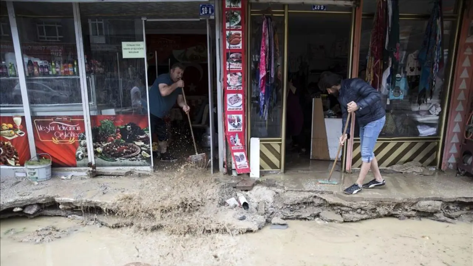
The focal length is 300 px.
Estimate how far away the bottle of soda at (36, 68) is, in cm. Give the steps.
Edges: (36, 61), (36, 76)
Real size ≈ 24.3 cm
Size in pixels = 76 − 61 = 15 px
Depth = focal length × real size / size in pixels = 300 × 24.3 / 15 = 486.0 cm
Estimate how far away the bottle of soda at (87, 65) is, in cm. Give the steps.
Edges: (86, 55), (88, 73)
Real size ≈ 30.0 cm
Size in pixels = √((88 − 86)² + (73 − 55)²) = 18 px
Depth = focal length × real size / size in pixels = 300 × 30.0 / 18 = 500.0 cm
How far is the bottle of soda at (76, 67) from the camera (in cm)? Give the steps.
Edges: (75, 60), (76, 75)
Real size ≈ 24.6 cm
Size in pixels = √((76 − 75)² + (75 − 60)²) = 15 px
Depth = focal length × real size / size in pixels = 300 × 24.6 / 15 = 492.0 cm
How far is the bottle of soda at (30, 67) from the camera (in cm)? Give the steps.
Edges: (29, 59), (31, 76)
Real size ≈ 28.3 cm
Size in pixels = √((31 − 29)² + (76 − 59)²) = 17 px
Depth = focal length × real size / size in pixels = 300 × 28.3 / 17 = 499.4 cm
